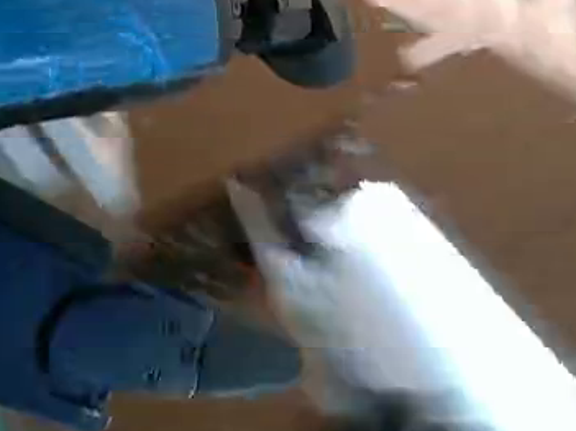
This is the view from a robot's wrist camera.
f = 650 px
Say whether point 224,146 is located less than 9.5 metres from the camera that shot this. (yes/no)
Yes

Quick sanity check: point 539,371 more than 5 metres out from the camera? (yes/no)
No

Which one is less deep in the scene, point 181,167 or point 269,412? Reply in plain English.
Point 269,412 is closer to the camera.

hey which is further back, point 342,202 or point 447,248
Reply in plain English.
Point 342,202, by depth.

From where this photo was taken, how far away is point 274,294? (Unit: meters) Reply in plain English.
Roughly 2.83 metres from the viewpoint.

